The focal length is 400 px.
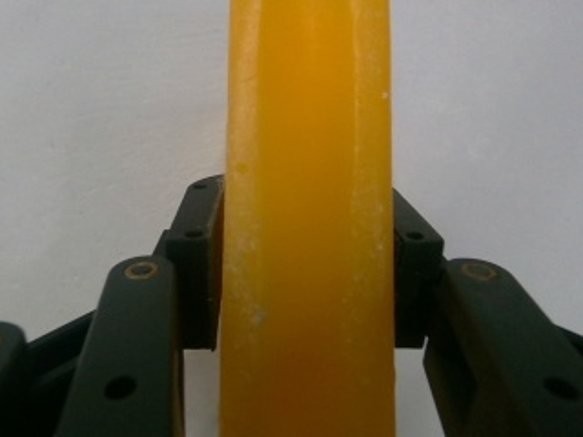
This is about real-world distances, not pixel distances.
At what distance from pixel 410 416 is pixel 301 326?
0.09m

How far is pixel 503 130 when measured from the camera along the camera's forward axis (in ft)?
0.50

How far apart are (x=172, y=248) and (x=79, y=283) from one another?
65 mm

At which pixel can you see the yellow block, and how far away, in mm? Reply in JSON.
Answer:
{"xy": [308, 219], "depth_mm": 76}

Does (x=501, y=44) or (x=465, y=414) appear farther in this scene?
(x=501, y=44)

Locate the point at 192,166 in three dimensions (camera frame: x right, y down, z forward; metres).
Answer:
(-0.034, -0.018, 0.135)

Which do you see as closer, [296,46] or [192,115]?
[296,46]

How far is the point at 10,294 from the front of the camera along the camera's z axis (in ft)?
0.40

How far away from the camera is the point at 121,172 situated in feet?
0.43

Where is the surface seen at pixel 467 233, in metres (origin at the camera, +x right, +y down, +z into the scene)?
(0.063, 0.006, 0.146)

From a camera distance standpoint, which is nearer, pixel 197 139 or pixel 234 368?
pixel 234 368

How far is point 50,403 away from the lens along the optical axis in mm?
61

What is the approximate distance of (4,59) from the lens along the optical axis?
129 mm

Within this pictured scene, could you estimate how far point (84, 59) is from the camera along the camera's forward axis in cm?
13.3

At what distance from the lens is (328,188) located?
0.08 metres

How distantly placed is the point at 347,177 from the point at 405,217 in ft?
0.07

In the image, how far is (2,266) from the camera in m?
0.12

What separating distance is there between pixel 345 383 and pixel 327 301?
0.01 meters
